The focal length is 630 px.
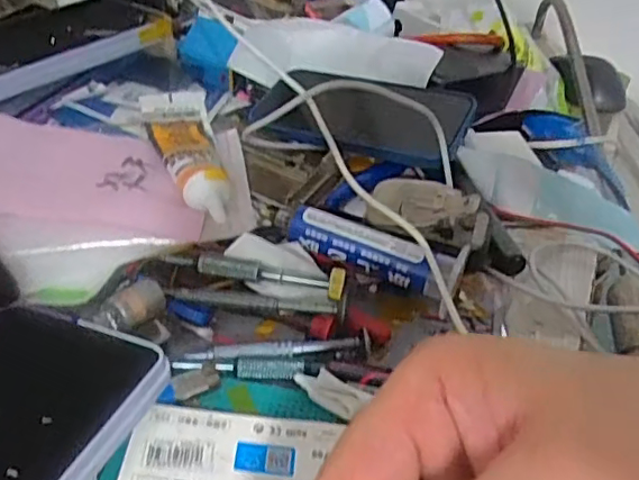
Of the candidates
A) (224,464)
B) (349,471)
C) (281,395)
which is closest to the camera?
(349,471)

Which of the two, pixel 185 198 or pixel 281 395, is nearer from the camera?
pixel 281 395

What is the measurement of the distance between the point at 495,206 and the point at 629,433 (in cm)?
30.9

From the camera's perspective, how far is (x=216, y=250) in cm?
35.4

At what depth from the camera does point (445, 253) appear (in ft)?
1.208

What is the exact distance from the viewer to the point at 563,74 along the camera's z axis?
26.28 inches

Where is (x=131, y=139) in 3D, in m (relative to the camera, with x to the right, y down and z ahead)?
(-0.125, -0.067, 0.415)

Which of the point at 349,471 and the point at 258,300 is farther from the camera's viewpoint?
the point at 258,300

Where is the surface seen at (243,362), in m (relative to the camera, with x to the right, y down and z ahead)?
(-0.038, 0.061, 0.315)

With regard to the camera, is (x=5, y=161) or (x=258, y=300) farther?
(x=5, y=161)

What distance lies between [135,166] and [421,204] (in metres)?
0.180

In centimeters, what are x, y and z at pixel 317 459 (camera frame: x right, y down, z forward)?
(-0.1, 9.3, 27.0)

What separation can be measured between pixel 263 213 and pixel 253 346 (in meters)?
0.107

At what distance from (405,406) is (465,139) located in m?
0.322

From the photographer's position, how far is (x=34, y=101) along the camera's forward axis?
1.478 feet

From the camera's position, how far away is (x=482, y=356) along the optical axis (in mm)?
177

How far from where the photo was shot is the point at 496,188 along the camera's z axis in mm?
450

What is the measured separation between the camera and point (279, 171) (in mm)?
437

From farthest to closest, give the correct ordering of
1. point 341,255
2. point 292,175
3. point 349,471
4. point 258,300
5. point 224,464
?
point 292,175 > point 341,255 > point 258,300 > point 224,464 > point 349,471

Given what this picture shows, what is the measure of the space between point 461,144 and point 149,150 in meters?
0.219

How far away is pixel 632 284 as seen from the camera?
0.443 meters

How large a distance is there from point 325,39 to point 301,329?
0.283 m

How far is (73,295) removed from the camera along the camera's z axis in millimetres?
324
